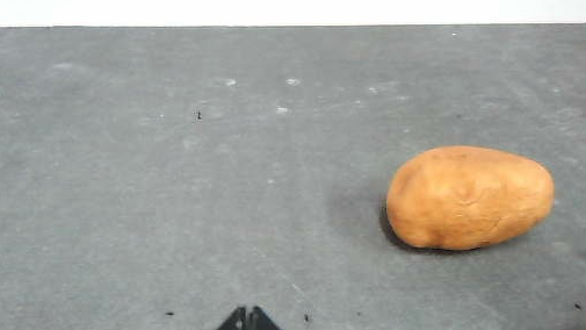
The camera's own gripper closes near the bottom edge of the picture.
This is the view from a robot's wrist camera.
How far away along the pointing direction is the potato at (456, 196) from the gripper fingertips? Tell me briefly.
15.9 cm forward.

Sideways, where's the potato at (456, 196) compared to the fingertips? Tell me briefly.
Approximately 11.4 cm to the right.

